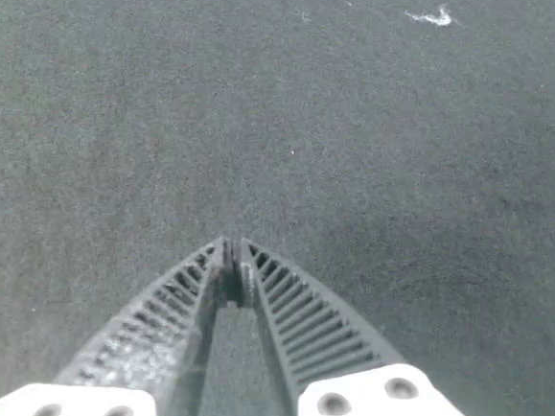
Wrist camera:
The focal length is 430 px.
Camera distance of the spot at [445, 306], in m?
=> 0.18
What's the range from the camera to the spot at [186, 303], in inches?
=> 4
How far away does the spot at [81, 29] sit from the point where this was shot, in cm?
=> 24
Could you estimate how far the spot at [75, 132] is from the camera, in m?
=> 0.22
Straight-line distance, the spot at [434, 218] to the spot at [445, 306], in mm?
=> 38
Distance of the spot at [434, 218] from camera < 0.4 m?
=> Yes.
